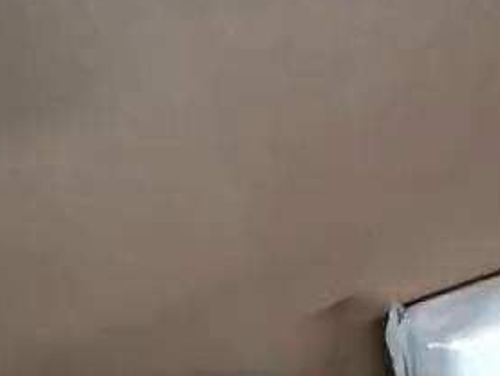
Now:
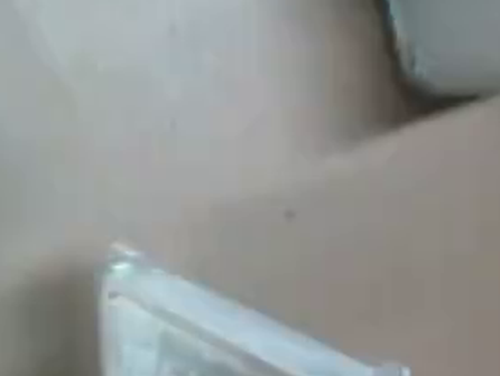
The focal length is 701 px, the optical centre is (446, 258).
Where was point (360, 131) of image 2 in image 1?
out of view
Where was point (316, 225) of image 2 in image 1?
[490, 12]
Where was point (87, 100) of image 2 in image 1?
out of view
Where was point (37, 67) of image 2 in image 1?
out of view
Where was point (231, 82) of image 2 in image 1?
out of view
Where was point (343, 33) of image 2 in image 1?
out of view
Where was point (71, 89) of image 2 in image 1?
out of view
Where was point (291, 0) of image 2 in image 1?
out of view
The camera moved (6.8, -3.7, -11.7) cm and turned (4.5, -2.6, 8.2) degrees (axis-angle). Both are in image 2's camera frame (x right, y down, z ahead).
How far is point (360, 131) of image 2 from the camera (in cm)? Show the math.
Match in image 1: out of view, so can't triangulate
Estimated depth ≈ 31.0 cm
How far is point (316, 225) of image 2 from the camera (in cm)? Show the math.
Match in image 1: (490, 12)
Lens distortion: small
Without the rotation = (490, 12) rotated by (-4.5, 2.6, -8.2) degrees = (490, 66)
Parallax in x = 490 - 316 = 174 px
Pixels from centre = 490 - 446 = 44 px
Depth = (focal length * move right - pixels from centre * move ahead) / parallax = (701 * 6.8 - 44 * (-11.7)) / 174 = (4766.8 - (-514.8)) / 174 = 5281.6 / 174 = 30.4 cm
